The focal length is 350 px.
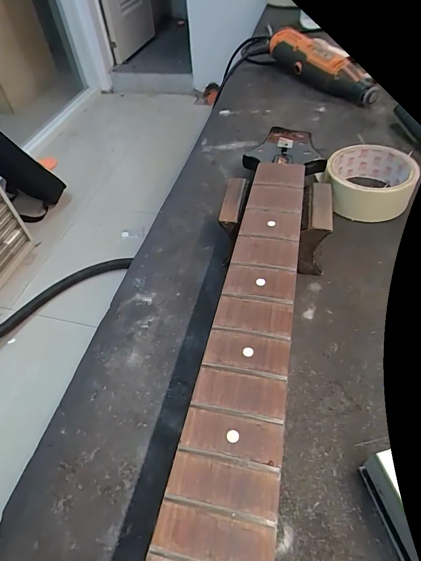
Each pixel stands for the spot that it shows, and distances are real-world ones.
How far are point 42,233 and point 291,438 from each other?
5.187ft

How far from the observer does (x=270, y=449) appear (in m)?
0.17

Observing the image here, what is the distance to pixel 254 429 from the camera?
178 mm

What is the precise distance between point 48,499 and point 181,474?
121 millimetres

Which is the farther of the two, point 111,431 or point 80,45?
point 80,45

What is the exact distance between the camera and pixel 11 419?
1176 millimetres

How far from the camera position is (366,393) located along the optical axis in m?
0.26

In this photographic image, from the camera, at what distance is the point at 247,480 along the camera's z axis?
0.16 meters

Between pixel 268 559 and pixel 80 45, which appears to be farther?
pixel 80 45

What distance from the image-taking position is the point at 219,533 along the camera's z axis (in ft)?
0.50

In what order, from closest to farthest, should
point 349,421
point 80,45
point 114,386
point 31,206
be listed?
point 349,421 → point 114,386 → point 31,206 → point 80,45

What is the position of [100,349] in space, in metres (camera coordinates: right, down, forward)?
(-0.093, 0.059, 0.298)

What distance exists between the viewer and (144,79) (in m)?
2.46

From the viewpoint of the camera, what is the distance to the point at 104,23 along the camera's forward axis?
2.07 meters

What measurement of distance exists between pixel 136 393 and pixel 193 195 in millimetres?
252

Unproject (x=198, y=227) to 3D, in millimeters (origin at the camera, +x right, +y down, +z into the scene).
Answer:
(-13, -59, 390)

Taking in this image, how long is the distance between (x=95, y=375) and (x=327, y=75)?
584mm

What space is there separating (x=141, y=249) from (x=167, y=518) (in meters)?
0.26

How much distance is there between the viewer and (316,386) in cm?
26.4

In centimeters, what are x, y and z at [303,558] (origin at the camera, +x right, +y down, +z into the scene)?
(5.3, 15.7, 19.9)

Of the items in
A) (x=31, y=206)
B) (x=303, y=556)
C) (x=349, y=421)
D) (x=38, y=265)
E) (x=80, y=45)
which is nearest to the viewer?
(x=303, y=556)

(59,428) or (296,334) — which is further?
(296,334)

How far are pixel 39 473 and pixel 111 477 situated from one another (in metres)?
0.05
